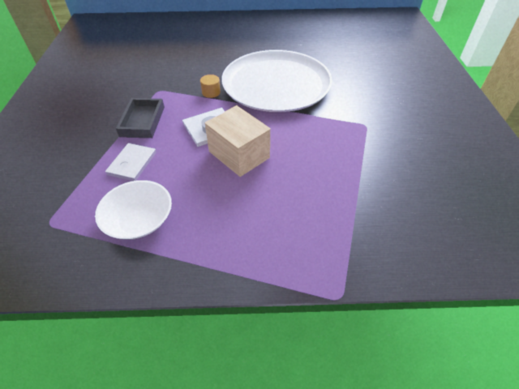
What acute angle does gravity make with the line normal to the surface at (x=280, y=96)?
0°
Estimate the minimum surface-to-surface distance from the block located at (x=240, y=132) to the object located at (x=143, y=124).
13 cm
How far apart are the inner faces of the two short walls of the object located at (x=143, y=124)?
10 cm
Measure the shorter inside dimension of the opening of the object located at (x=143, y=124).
6 cm
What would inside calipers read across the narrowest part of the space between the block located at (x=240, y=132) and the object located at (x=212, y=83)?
15 cm
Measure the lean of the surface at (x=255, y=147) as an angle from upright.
0°
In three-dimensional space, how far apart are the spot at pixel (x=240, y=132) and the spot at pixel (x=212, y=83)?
24 cm
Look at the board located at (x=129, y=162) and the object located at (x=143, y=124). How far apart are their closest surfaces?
3 cm
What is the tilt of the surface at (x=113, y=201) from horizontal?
54°
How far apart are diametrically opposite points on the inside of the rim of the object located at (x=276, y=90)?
26 cm
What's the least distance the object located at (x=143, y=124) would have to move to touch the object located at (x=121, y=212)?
15 cm
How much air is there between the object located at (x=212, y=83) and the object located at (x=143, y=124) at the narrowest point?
10 cm
